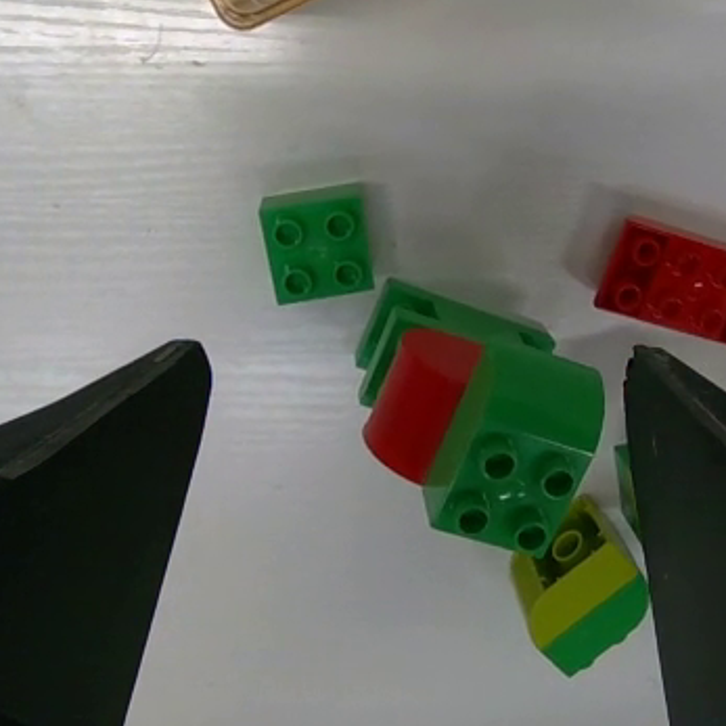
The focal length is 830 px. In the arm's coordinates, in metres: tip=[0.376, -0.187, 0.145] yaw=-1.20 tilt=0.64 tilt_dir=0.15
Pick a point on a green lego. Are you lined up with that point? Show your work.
Green lego: at (316, 239)
Going straight down, the gripper lands at: (360, 234)
Error right in the image ≈ -0.014 m
Error up in the image ≈ -0.001 m
Image right, in the arm's axes = (cos(yaw), sin(yaw)) = (cos(-1.20), sin(-1.20)) = (0.362, -0.932)
Image up, in the arm's axes = (-sin(yaw), cos(yaw)) = (0.932, 0.362)
Move = error right × image right + error up × image up = -0.014 × (0.362, -0.932) + (-0.001) × (0.932, 0.362) = (-0.006, 0.013) m
Target = tip + move = (0.376, -0.187) + (-0.006, 0.013) = (0.370, -0.174) m
Length of the move = √((-0.006)² + 0.013²) = 0.014 m
Lined up (within 0.02 m)? 0.014 < 0.02, so yes
